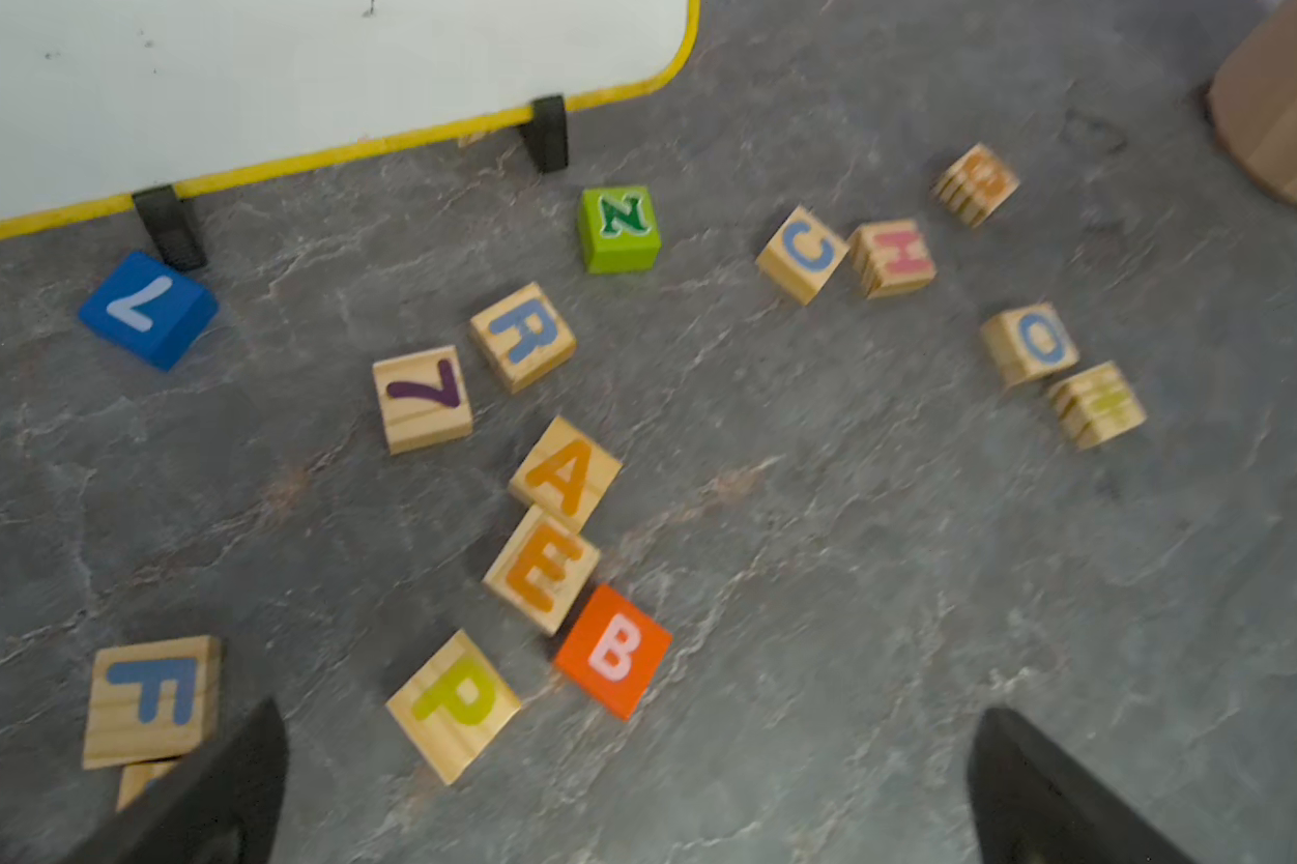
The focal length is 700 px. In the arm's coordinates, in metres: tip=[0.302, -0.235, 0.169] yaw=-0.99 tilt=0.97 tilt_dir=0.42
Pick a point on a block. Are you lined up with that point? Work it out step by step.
Block: pixel (456, 701)
Going straight down, the gripper lands at: (496, 749)
Offset right in the picture: about -0.015 m
Offset up in the picture: about 0.012 m
Picture right, in the arm's axes = (cos(yaw), sin(yaw)) = (cos(-0.99), sin(-0.99)) = (0.549, -0.836)
Picture up, in the arm's axes = (-sin(yaw), cos(yaw)) = (0.836, 0.549)
Move = offset right * picture right + offset up * picture up = -0.015 * (0.549, -0.836) + 0.012 * (0.836, 0.549) = (0.002, 0.019) m
Target = tip + move = (0.302, -0.235) + (0.002, 0.019) = (0.304, -0.216) m
Length of the move = sqrt(0.002^2 + 0.019^2) = 0.019 m
Lined up (within 0.02 m)? 0.019 < 0.02, so yes
